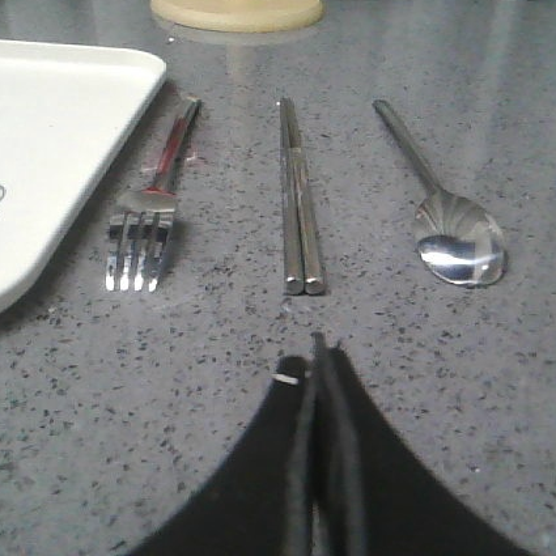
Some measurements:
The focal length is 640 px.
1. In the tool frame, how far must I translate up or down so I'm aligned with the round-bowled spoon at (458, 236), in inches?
1.0 in down.
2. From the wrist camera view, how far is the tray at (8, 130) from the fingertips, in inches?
Approximately 11.0 in.
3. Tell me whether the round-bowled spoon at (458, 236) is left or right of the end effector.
Right.
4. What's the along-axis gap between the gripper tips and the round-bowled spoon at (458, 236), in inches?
Approximately 5.9 in.
